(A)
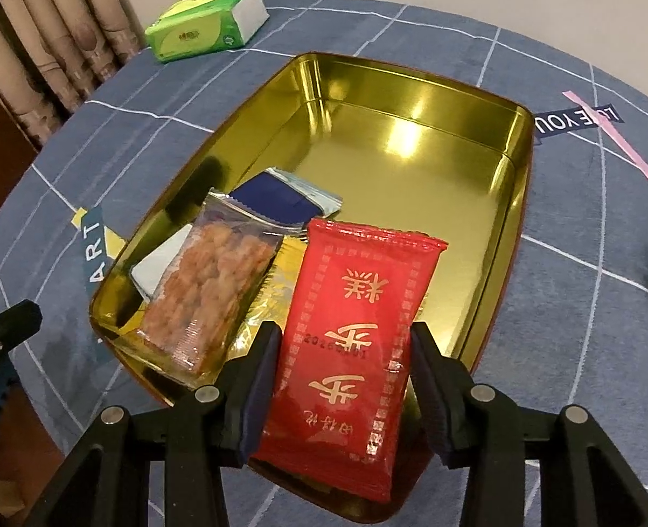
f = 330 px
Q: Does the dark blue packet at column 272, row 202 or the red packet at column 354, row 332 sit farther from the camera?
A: The dark blue packet.
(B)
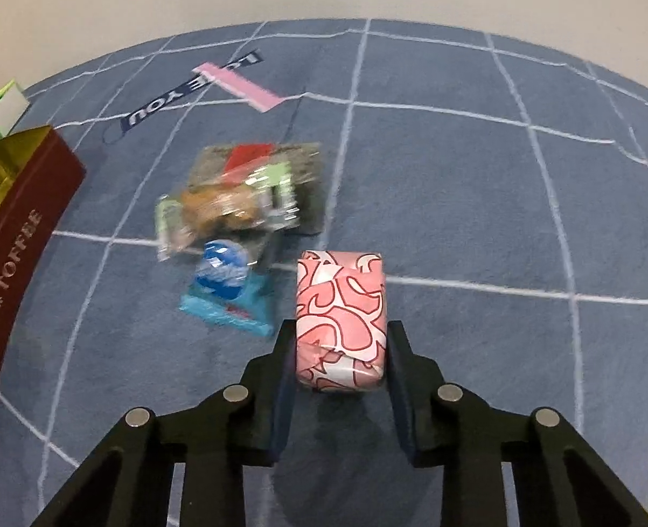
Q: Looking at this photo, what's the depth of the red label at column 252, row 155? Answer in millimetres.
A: 138 mm.
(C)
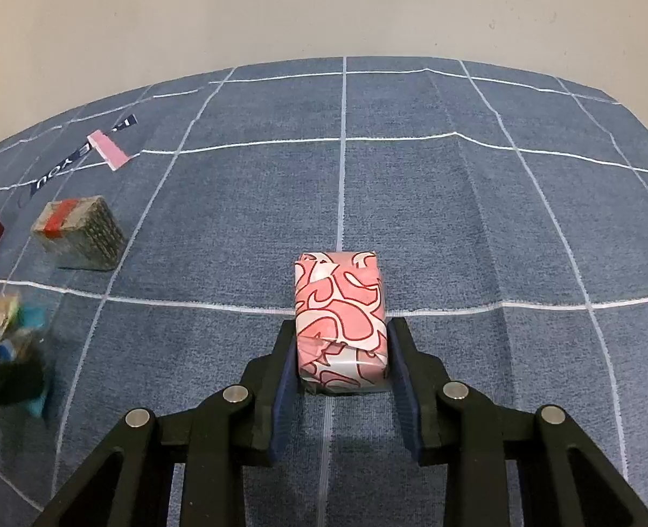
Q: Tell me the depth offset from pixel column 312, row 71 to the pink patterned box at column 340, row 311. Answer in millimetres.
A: -177 mm.
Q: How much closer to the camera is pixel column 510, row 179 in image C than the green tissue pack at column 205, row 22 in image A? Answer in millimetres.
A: 114 mm.
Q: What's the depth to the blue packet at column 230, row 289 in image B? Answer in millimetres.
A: 126 mm.
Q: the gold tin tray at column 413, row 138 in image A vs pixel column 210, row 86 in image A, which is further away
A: Pixel column 210, row 86 in image A.
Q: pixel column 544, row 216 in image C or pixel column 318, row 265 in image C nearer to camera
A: Pixel column 318, row 265 in image C.
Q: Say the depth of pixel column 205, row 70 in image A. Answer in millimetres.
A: 312 mm.
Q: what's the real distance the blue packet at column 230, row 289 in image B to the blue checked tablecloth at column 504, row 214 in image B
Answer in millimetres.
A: 137 mm.
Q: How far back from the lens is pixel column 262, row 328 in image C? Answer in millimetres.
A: 136 mm.
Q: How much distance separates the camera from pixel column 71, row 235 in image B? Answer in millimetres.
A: 177 mm.
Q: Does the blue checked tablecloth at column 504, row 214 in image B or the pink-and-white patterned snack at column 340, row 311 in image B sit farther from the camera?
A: The blue checked tablecloth.
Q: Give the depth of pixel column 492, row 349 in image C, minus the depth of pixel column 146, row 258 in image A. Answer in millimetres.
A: -45 mm.
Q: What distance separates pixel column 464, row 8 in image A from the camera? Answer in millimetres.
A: 296 mm.
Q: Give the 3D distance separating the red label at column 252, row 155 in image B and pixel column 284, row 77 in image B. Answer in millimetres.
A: 133 mm.
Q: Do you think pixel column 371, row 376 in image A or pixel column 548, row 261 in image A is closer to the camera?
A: Pixel column 371, row 376 in image A.
